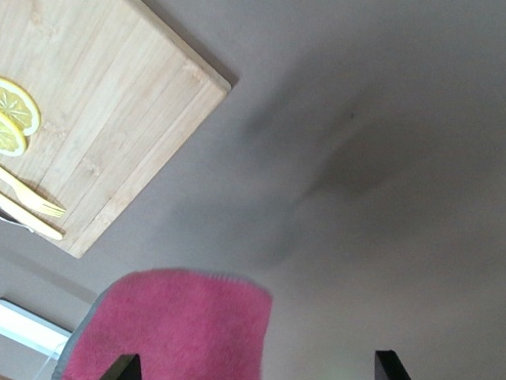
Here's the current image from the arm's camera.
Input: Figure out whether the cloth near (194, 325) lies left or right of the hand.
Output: Left.
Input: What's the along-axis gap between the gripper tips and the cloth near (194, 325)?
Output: 3.1 in.
